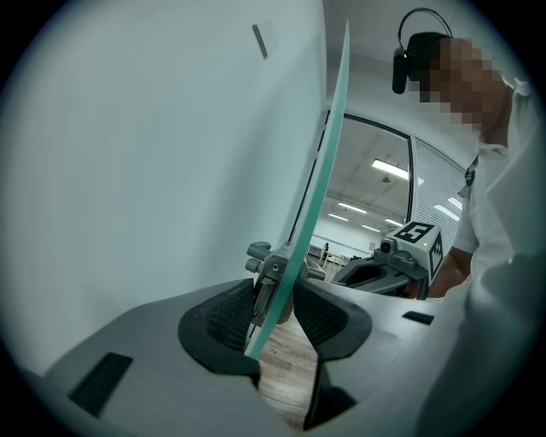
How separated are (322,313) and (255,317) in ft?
0.20

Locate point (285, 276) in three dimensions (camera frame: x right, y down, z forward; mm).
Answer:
(10, 41, 84)

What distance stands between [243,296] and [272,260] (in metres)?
0.03

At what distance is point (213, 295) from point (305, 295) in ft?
0.18

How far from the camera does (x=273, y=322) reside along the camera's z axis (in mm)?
78

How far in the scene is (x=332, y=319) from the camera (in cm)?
5.3

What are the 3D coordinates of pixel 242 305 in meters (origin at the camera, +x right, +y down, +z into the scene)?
(-0.020, 0.062, 0.080)

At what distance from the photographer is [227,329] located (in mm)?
61

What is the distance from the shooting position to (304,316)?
0.07 m

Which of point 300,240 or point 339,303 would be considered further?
point 300,240

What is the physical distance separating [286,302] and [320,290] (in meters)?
0.03

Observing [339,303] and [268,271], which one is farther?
[268,271]

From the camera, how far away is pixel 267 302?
94mm

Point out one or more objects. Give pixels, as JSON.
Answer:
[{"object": "glass door", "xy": [322, 192]}]

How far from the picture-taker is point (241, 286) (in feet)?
0.26

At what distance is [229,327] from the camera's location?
0.06m

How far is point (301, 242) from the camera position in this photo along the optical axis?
0.08 m
